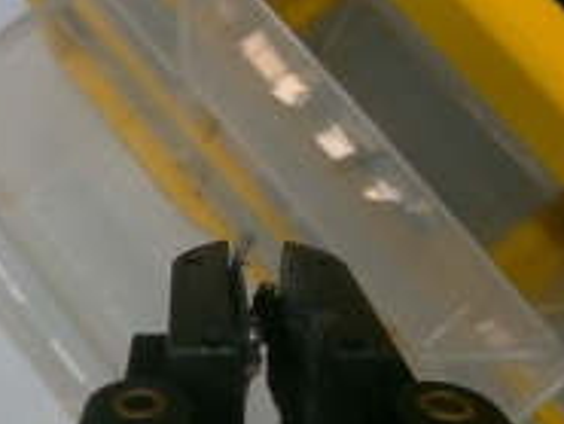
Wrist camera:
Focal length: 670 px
Question: Find the real distance, not the image one, between the spot at pixel (x=153, y=367) and the spot at pixel (x=300, y=306). Tell me briefly.
Answer: Best guess: 0.9 in.

Question: What's the z-distance of the spot at pixel (x=153, y=367) from the camera? Tell me briefly.
Answer: The spot at pixel (x=153, y=367) sits about 3.3 in away.

Question: Give the 3D distance separating the spot at pixel (x=227, y=330) and the spot at pixel (x=181, y=352). Tell me briefly.
Answer: About 0.3 in, straight-line.

Question: Estimate depth: the spot at pixel (x=135, y=401). Tell me briefly.
Answer: Close to 2.8 in.

Question: How far does the spot at pixel (x=53, y=419) sit from the spot at pixel (x=535, y=196)? Tell me briefly.
Answer: Close to 11.5 in.

Question: Which sits further from the lens, the spot at pixel (x=53, y=419) or the spot at pixel (x=181, y=352)? Tell me briefly.
Answer: Probably the spot at pixel (x=53, y=419).

